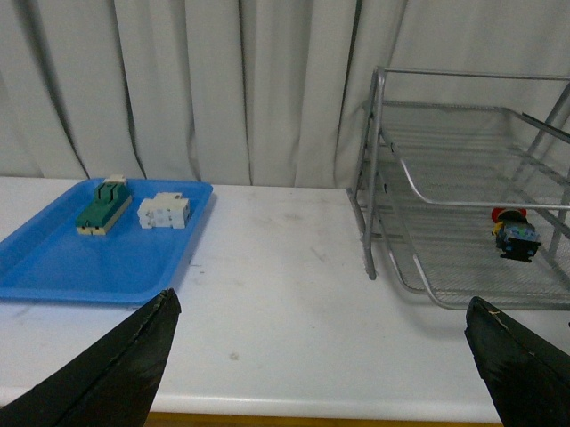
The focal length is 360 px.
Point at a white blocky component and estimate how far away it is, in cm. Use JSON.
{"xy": [166, 209], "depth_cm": 59.1}
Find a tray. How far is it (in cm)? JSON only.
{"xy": [50, 262], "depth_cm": 52.1}
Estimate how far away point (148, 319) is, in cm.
8.3
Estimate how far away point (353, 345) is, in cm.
40.6
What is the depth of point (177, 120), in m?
0.663
